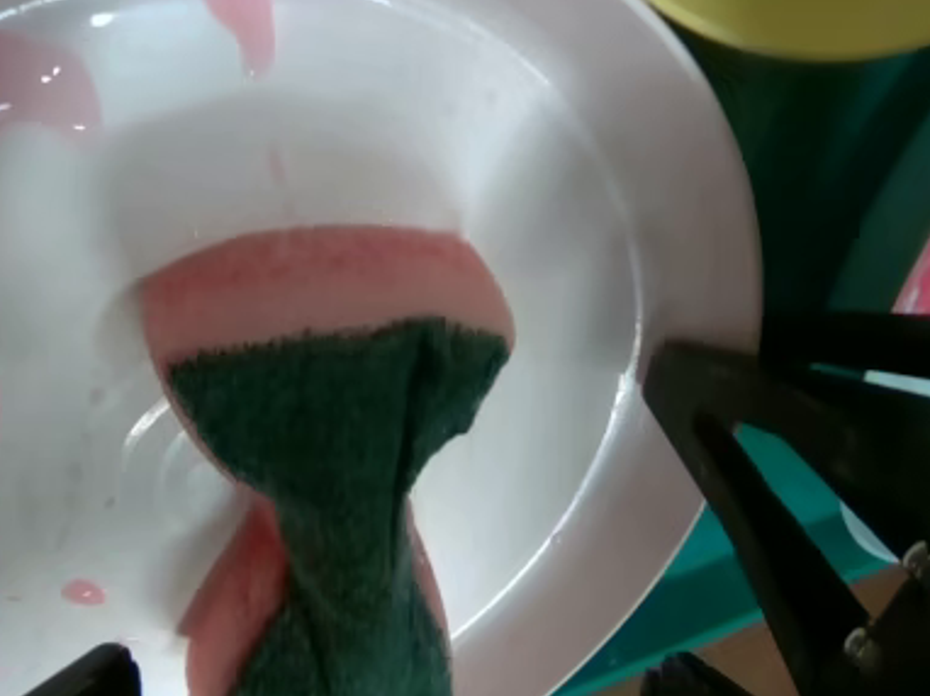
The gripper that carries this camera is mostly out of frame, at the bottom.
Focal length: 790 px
(1) how much to nudge the hand left or right for the sponge at (329, 332)
Solution: left by 0.3 in
(2) Along the approach direction, how far must the gripper still advance to reach the white plate at (480, 103)?
Solution: 2.2 in
(3) In the gripper frame, how far must I translate up or down so I'm aligned with the white plate at (480, 103)?
Solution: up by 2.4 in
(4) I'm aiming for the white plate at (480, 103): left or right from here?
Solution: right
(5) What distance along the pointing axis separates the jaws from the sponge at (329, 332)?
Solution: 1.0 in
(6) In this camera frame, is the sponge at (329, 332) above or below where the gripper is pointing, i.e. should it move up or down?
Solution: up
